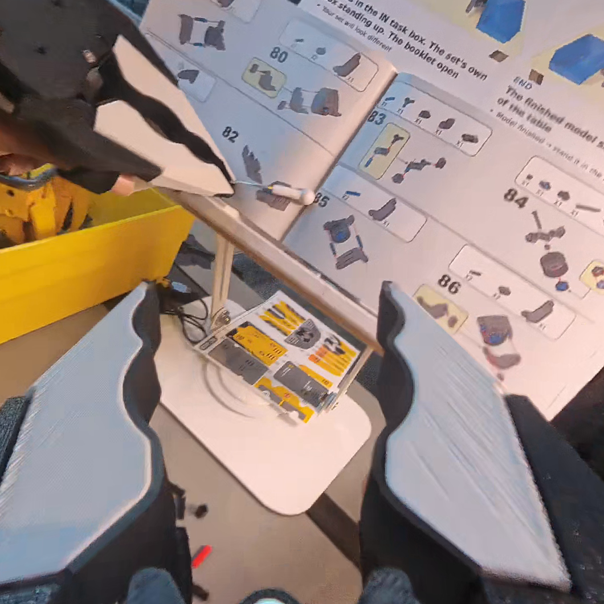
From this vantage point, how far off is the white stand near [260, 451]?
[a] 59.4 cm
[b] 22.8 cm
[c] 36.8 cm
c
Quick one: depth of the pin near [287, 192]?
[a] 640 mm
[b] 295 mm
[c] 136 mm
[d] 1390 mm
b
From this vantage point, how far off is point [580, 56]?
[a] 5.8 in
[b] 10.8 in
b
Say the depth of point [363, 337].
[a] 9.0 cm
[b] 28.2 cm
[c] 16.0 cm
b
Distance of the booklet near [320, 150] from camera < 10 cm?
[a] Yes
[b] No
b
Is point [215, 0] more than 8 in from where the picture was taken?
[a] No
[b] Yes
b
